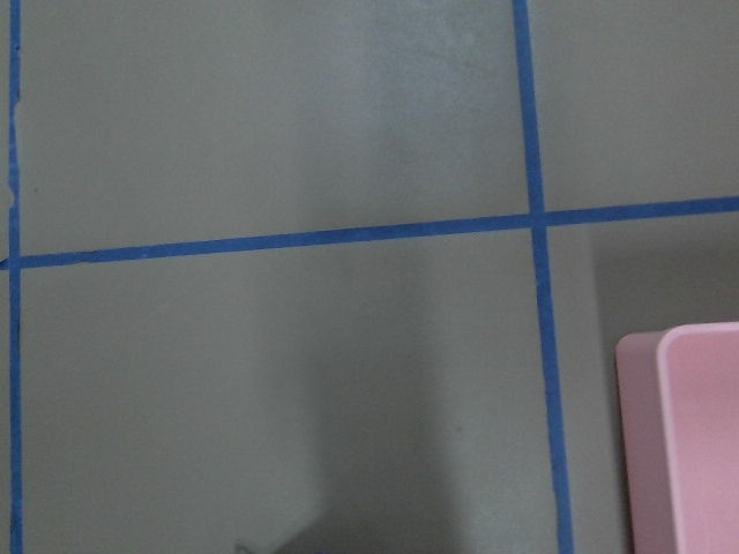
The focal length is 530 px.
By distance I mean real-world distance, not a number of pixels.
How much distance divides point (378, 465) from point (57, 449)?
249mm

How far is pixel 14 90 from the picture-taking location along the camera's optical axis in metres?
0.432

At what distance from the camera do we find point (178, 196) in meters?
0.404

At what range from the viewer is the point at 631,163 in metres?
0.356

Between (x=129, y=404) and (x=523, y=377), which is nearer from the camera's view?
(x=523, y=377)

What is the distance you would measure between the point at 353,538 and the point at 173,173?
29.6 cm

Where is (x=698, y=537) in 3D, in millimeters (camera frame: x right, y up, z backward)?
(206, -165, -334)

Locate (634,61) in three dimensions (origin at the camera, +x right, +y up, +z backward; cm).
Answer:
(17.8, 14.4, -36.0)

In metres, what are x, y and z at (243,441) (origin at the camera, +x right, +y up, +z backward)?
(-0.092, -0.120, -0.386)

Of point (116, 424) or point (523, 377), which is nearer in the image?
point (523, 377)

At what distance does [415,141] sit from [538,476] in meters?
0.243

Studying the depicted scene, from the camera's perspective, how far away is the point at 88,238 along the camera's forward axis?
414 mm

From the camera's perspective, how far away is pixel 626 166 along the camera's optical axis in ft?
1.169

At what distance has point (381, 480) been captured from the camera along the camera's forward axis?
369 mm

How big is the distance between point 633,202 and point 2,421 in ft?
1.623

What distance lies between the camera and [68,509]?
15.90 inches

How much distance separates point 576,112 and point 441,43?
106 mm

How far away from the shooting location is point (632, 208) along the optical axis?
1.163 ft

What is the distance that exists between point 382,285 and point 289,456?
13.9 cm

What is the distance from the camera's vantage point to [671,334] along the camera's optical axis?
251 mm

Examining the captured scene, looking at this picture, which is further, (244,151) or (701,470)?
(244,151)
